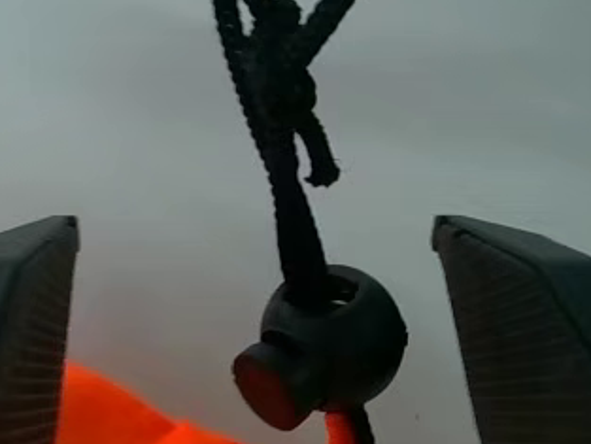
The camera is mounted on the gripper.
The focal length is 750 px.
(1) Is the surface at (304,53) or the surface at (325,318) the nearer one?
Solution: surface at (304,53)
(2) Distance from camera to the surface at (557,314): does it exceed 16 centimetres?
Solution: no
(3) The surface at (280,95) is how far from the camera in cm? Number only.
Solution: 8
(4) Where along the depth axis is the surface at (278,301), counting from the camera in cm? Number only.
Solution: 11
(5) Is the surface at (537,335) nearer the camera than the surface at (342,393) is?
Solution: yes
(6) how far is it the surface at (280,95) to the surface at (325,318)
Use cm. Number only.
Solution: 4
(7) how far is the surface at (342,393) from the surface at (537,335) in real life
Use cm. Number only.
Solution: 3
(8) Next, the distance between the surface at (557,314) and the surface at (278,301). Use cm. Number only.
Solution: 5
